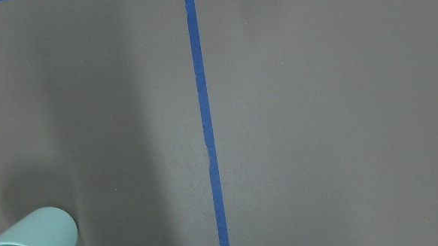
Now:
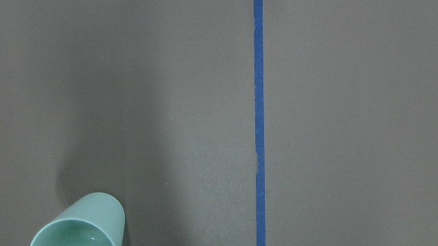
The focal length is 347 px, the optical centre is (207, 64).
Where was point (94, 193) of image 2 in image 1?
[41, 209]
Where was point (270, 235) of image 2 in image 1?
[233, 228]
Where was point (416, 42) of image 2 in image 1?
[363, 7]
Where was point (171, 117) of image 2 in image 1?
[112, 120]
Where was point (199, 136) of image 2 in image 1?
[144, 136]
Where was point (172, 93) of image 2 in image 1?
[109, 94]
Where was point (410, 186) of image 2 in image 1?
[374, 159]
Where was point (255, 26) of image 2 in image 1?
[188, 12]
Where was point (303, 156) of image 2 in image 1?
[257, 142]
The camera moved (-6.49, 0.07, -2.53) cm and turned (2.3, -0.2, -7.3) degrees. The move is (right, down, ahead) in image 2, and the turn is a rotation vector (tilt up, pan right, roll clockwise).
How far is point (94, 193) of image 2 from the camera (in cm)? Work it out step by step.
In image 1: (41, 209)
Lens distortion: small
With the camera's turn undone = (41, 209) rotated by (-2.3, 0.2, 7.3) degrees = (22, 203)
Parallax in x = 22 - 94 = -72 px
Pixels from centre = 22 - 207 = -185 px
Depth = (focal length * move right - pixels from centre * move ahead) / parallax = (347 * (-6.49) - (-185) * (-2.53)) / (-72) = (-2252.03 - 468.05) / (-72) = -2720.08 / (-72) = 37.8 cm
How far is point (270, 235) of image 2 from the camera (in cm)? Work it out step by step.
In image 1: (233, 228)
Lens distortion: small
With the camera's turn undone = (233, 228) rotated by (-2.3, 0.2, 7.3) degrees = (212, 247)
Parallax in x = 212 - 270 = -58 px
Pixels from centre = 212 - 207 = 5 px
Depth = (focal length * move right - pixels from centre * move ahead) / parallax = (347 * (-6.49) - 5 * (-2.53)) / (-58) = (-2252.03 - (-12.65)) / (-58) = -2239.38 / (-58) = 38.6 cm
